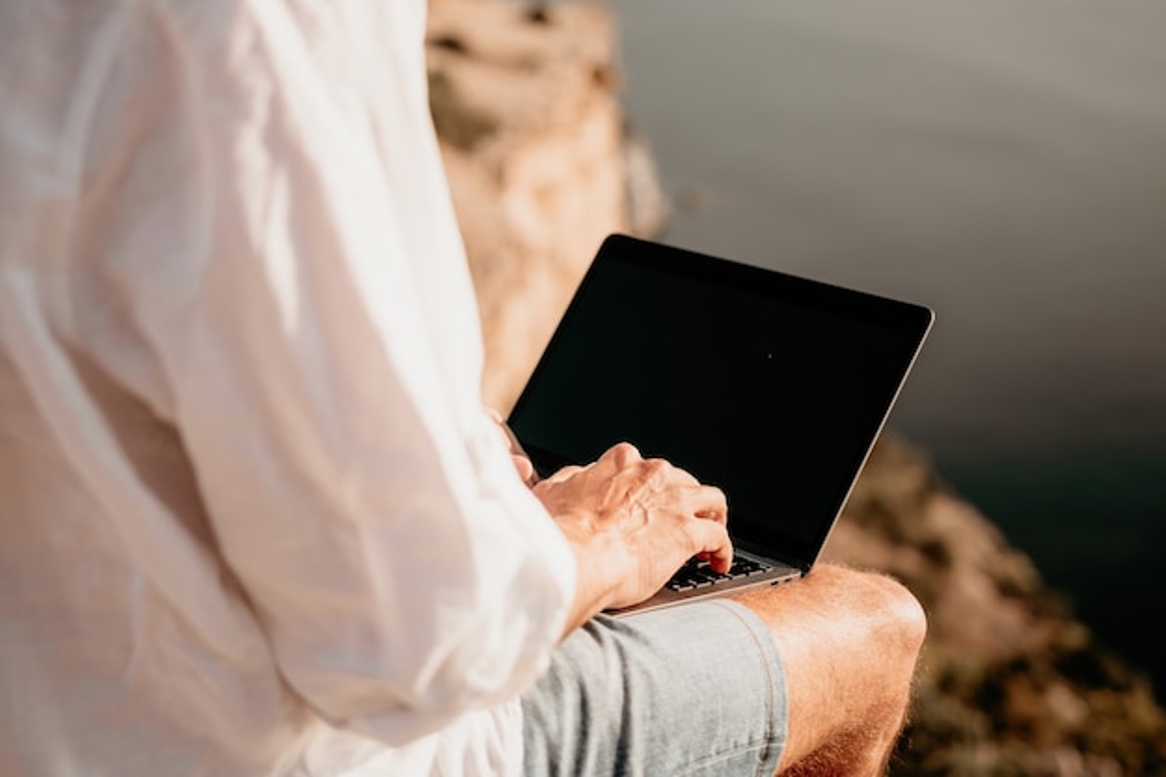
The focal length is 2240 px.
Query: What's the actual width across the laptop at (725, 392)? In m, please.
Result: 0.28
